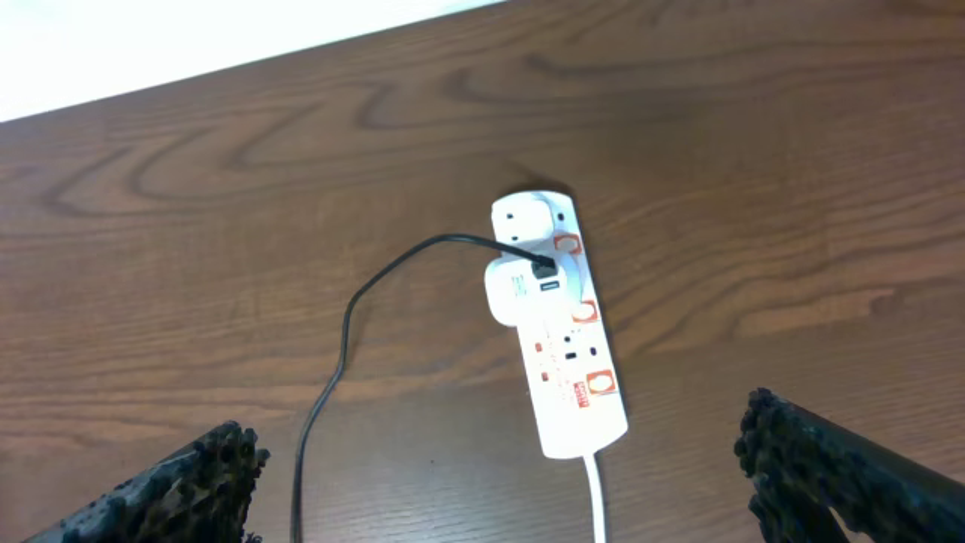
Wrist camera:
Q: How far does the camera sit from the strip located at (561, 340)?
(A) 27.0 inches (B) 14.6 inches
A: (B)
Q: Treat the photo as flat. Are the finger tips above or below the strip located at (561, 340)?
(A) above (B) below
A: (B)
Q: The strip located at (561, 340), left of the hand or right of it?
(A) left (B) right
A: (B)
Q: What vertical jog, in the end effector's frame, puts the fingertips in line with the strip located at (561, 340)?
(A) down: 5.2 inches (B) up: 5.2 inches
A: (A)
